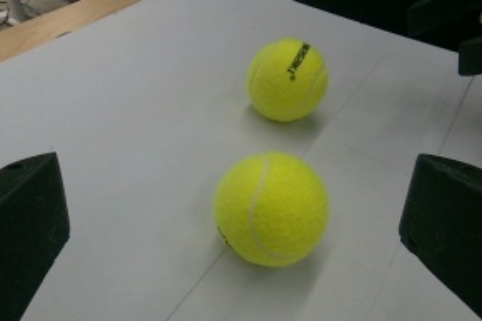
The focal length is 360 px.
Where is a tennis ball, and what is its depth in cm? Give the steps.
Location: (271, 202)
Edges: (215, 209), (328, 209)
Size in pixels = 328 − 215 = 113 px
Physical size ≈ 6.2 cm
Depth = focal length × physical size ÷ size in pixels = 360 × 6.2 ÷ 113 = 19.8 cm
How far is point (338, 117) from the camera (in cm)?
33.4
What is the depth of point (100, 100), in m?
0.323
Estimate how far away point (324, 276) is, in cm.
22.3
